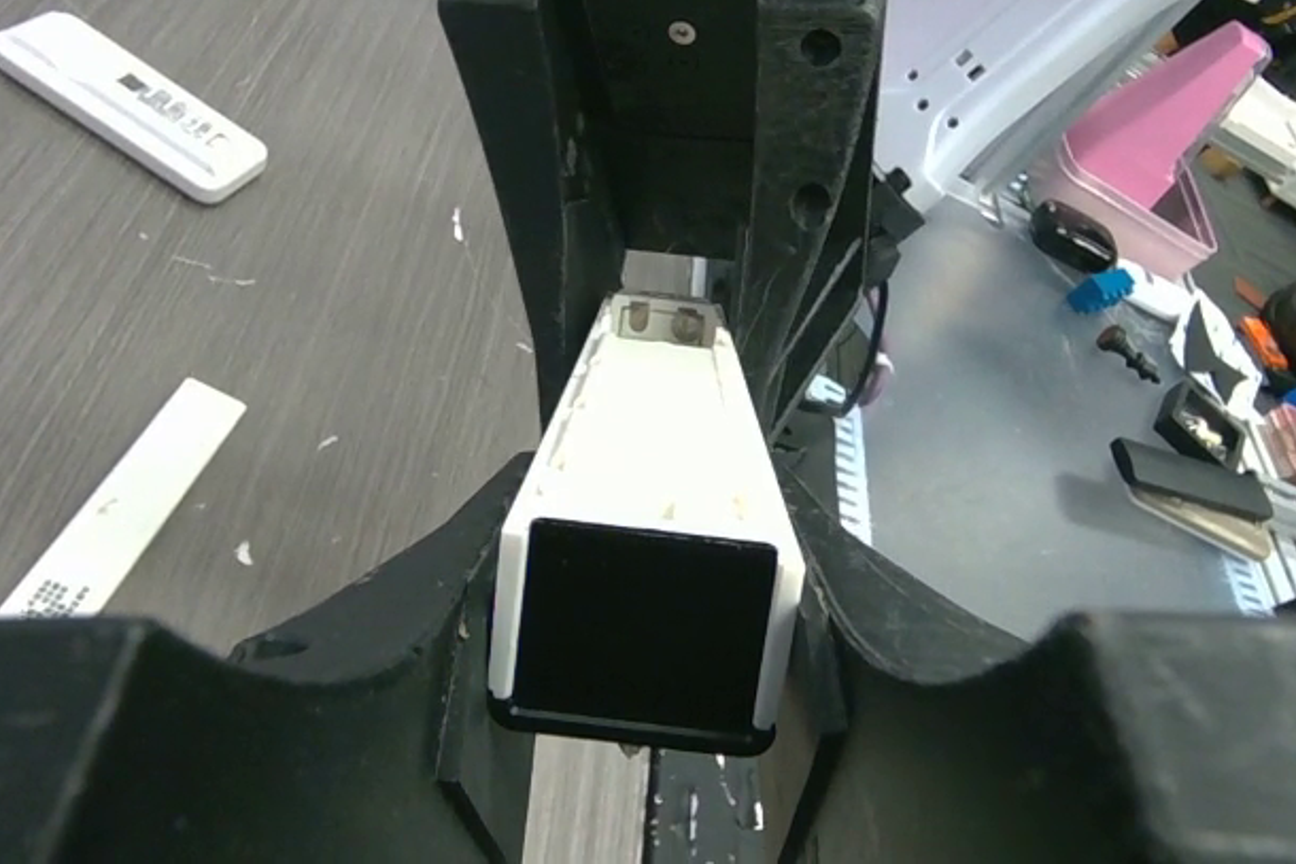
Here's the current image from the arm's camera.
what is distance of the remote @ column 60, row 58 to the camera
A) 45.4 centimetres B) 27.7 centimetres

A

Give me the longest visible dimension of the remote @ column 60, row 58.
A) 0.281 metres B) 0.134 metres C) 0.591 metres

B

